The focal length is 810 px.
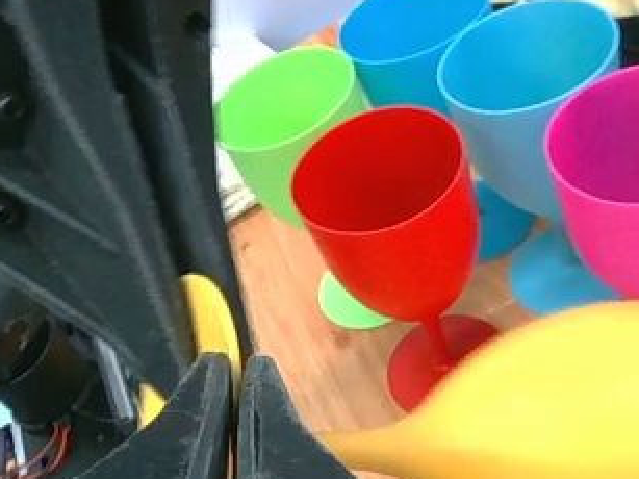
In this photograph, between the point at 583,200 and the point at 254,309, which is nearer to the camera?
the point at 583,200

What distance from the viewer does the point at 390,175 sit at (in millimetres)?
419

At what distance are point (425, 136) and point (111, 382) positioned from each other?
297mm

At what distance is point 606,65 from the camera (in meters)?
0.368

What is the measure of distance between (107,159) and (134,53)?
27mm

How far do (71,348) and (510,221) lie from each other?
1.016 feet

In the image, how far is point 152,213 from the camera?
0.171 meters

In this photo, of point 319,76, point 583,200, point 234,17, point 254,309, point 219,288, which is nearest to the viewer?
point 219,288

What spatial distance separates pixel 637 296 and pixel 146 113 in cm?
26.5

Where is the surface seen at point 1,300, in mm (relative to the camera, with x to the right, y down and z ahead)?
(-190, 37, 472)

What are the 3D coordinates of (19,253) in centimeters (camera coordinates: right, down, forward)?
(-7.4, 0.3, 19.5)

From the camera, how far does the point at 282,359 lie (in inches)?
21.13

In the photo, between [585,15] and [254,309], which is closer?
[585,15]

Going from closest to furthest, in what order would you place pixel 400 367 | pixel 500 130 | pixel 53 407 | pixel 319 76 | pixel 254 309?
1. pixel 500 130
2. pixel 319 76
3. pixel 400 367
4. pixel 53 407
5. pixel 254 309

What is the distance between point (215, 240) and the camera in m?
0.174

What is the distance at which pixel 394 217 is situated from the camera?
17.04 inches

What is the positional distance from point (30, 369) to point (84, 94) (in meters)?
0.387

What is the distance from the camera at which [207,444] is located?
0.320ft

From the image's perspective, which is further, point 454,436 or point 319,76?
point 319,76

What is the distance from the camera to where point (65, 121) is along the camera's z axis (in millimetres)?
165

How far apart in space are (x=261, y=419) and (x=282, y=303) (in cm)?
46.4

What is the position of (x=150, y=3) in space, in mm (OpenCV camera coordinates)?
(-36, -51, 173)

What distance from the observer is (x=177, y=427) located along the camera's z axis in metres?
0.103
